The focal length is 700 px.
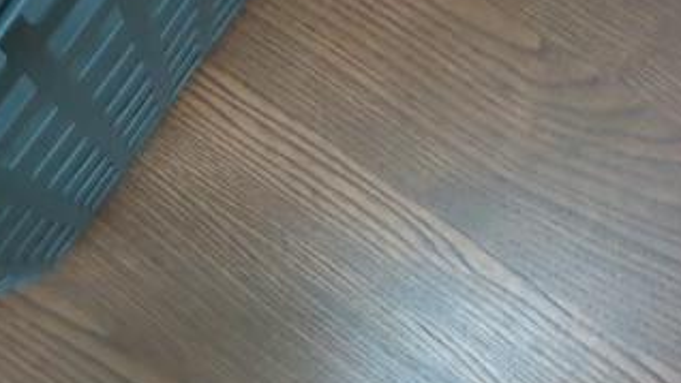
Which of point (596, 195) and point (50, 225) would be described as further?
point (596, 195)

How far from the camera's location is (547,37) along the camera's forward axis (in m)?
0.432

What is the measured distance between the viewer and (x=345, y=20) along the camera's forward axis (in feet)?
1.395

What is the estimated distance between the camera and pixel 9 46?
165 millimetres

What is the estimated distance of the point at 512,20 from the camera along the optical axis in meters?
0.432

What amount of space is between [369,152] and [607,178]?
135 millimetres

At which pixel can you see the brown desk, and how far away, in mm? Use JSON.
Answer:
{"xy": [527, 230], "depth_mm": 410}

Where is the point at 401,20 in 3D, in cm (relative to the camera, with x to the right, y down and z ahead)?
(3.4, -10.0, 42.7)

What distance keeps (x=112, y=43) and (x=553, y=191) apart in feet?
0.902

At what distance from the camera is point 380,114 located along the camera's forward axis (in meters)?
0.416

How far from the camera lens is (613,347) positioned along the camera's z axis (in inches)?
15.78

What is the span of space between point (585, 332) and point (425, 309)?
0.089 meters

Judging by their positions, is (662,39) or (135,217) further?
(662,39)

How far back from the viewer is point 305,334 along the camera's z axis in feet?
1.278

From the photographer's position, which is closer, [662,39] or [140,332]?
[140,332]

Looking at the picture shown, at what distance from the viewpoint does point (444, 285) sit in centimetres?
40.0

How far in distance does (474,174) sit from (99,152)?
8.45 inches

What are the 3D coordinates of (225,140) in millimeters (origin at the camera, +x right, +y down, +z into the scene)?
(-68, -30, 407)
